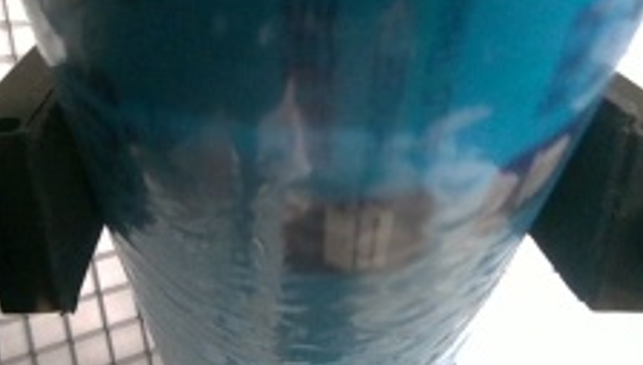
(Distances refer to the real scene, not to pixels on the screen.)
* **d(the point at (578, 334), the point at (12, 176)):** 333 millimetres.
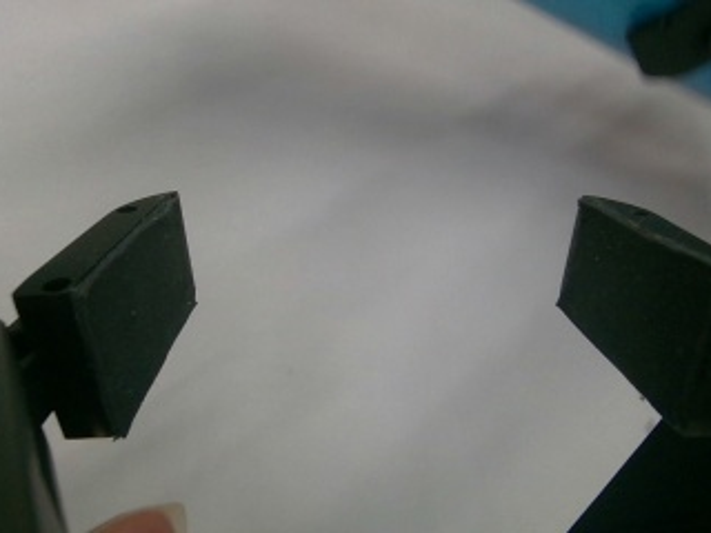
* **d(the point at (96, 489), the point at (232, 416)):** 39 millimetres.
